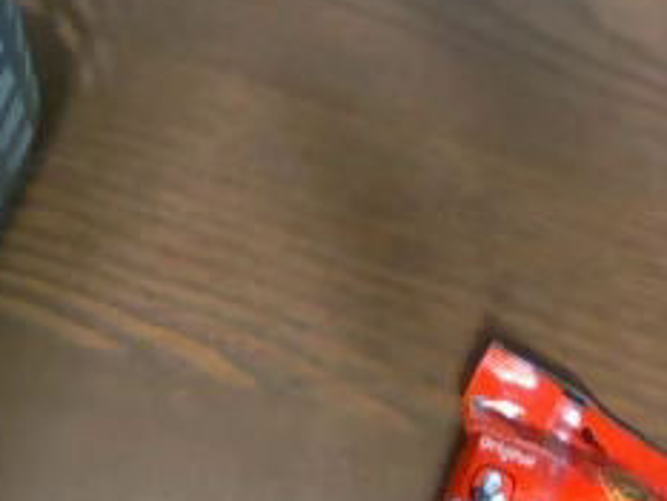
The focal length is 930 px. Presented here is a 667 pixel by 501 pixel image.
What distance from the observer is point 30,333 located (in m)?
0.415

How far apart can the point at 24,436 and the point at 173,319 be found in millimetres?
77

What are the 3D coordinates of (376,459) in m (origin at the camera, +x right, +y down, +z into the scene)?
(0.020, 0.091, 0.405)

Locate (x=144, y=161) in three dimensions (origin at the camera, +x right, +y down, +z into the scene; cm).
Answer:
(-8.5, -4.1, 44.3)

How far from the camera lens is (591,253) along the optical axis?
0.440 m

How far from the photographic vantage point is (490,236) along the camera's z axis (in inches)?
17.32

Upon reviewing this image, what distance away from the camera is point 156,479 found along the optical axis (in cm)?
39.8

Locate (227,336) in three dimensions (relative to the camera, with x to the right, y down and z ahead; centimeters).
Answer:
(-4.5, 3.8, 41.9)

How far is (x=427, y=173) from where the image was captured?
44.9 centimetres

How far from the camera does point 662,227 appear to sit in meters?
0.445

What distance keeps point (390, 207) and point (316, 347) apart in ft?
0.250

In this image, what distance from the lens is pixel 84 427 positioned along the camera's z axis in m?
0.404

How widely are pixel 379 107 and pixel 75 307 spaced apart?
0.554ft

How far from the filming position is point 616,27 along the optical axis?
1.578ft

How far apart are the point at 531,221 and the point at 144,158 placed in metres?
0.184

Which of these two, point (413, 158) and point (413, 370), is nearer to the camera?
point (413, 370)

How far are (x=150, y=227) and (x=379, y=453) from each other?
14.5cm

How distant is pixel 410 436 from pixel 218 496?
85mm

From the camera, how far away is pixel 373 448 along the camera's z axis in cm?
40.6
